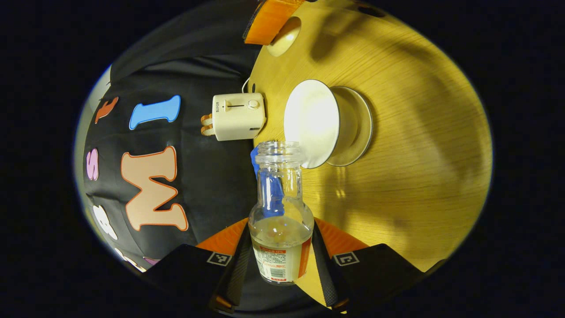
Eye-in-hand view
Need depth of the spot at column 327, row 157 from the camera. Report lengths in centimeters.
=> 11.3 centimeters
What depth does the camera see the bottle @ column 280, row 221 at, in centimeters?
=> 9.8 centimeters
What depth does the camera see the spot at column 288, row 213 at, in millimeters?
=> 101 millimeters
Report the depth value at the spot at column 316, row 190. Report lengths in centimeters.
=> 24.3 centimeters
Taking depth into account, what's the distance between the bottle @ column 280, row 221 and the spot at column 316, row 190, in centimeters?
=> 15.9 centimeters
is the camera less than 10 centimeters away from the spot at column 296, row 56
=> no
